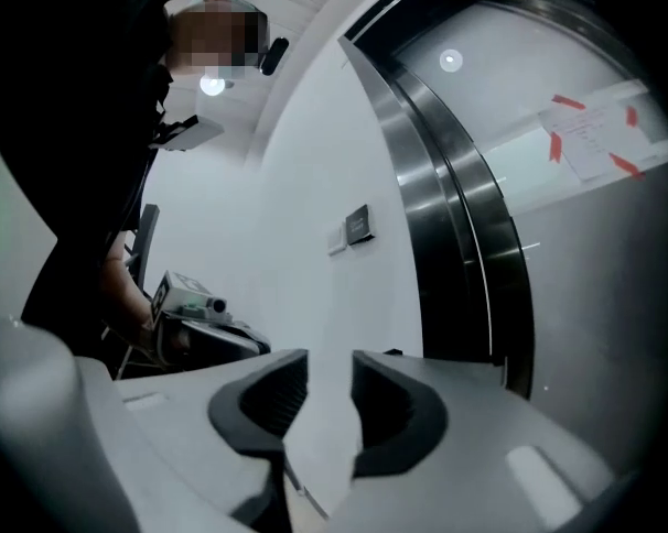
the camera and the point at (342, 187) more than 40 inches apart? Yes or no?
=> No
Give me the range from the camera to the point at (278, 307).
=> ~35.0 inches
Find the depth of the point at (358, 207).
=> ~18.4 inches
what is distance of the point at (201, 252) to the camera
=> ~76.8 inches
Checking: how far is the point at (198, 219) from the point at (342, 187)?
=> ~98.5 inches
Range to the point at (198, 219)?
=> ~78.1 inches
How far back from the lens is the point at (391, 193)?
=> ~14.6 inches
